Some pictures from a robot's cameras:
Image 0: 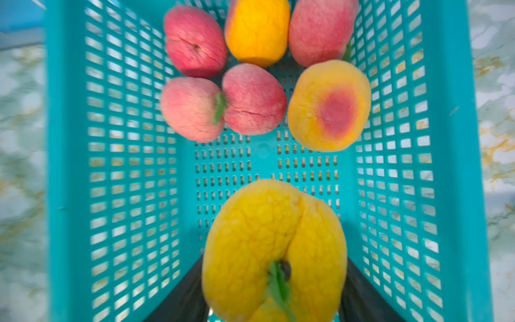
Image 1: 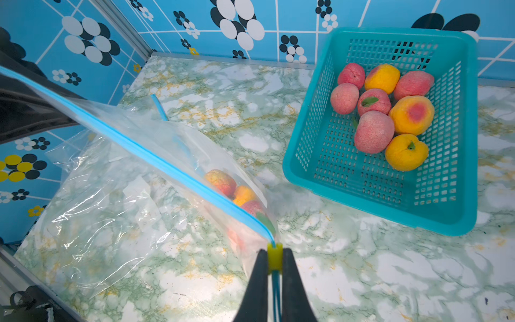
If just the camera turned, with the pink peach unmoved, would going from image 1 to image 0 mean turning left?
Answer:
no
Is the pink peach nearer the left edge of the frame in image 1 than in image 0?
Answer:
no
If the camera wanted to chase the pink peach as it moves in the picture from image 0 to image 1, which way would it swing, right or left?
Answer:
right
